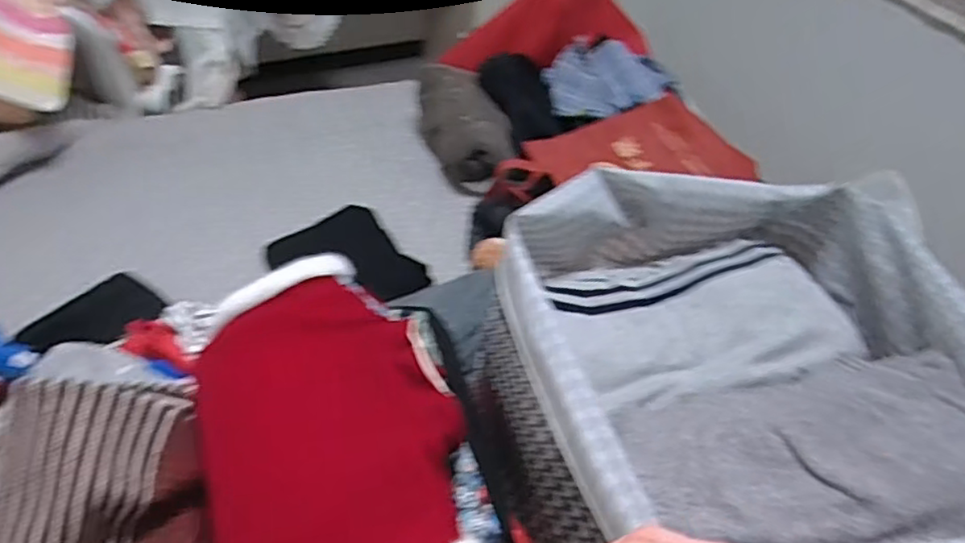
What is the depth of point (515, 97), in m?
1.597
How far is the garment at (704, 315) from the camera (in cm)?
75.9
